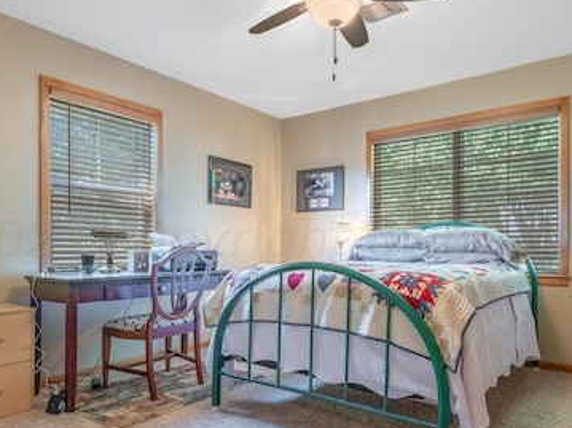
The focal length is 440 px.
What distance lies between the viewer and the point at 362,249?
3.52 meters

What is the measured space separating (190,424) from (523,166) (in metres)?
3.08

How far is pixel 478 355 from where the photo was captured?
1814mm

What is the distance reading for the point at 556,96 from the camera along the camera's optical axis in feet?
10.8

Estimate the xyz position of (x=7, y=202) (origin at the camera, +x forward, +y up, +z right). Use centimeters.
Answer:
(294, 6, -174)

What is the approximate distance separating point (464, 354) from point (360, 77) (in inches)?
109

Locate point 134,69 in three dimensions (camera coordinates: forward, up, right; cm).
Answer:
(368, 113, -118)

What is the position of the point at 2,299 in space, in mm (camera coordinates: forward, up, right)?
(2879, -551, -1755)

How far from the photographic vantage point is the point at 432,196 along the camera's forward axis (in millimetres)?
3952

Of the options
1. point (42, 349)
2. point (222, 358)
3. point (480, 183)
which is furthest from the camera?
point (480, 183)

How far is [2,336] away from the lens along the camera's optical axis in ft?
8.16

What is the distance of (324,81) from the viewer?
156 inches

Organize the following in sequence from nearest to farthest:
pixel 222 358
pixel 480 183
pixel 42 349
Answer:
1. pixel 222 358
2. pixel 42 349
3. pixel 480 183

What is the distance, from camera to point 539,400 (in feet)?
8.26

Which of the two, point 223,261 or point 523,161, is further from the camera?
point 223,261

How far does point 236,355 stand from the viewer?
8.00ft

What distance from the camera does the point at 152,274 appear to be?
274 centimetres

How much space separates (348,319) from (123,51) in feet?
8.91

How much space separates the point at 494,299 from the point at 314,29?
82.0 inches

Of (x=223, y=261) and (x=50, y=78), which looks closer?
(x=50, y=78)

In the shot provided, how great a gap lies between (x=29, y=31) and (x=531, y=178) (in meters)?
3.77

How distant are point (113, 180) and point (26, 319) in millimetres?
1280

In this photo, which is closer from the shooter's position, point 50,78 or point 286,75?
point 50,78
